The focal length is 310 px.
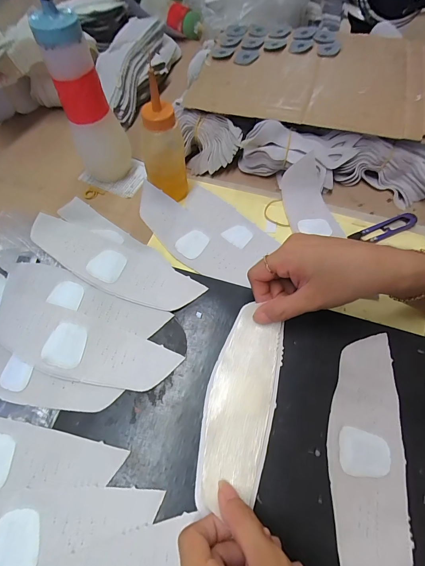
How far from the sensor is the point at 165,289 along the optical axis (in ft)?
1.026

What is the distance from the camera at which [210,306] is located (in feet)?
1.003

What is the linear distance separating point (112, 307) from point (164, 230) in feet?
0.414

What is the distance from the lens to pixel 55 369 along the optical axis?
26.4 cm

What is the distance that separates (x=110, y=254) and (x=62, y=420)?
16.2 cm

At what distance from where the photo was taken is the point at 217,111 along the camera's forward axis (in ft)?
1.311

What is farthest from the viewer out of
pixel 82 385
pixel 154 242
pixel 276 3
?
pixel 276 3

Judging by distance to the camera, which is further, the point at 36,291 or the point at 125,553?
the point at 36,291

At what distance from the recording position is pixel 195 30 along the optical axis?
605mm

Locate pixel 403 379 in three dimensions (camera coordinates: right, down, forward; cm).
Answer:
(16.7, 8.5, 27.0)

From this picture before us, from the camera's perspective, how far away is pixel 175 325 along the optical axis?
0.972ft

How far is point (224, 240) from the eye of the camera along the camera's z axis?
1.209 feet

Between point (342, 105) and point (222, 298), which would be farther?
point (342, 105)

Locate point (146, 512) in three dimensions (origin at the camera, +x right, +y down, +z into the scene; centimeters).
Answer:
(-4.8, 16.8, 22.4)

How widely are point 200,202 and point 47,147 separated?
0.846 feet

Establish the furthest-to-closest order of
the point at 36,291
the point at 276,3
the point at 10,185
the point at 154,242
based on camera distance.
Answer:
the point at 276,3 → the point at 10,185 → the point at 154,242 → the point at 36,291

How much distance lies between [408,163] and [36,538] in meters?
0.519

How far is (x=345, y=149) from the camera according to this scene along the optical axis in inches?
15.26

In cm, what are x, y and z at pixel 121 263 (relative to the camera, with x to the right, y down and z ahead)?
(-9.6, -2.1, 32.2)

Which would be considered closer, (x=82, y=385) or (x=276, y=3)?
(x=82, y=385)

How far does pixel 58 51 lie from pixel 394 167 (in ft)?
1.300

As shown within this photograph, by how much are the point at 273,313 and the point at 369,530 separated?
0.552ft

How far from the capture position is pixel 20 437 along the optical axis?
248 millimetres
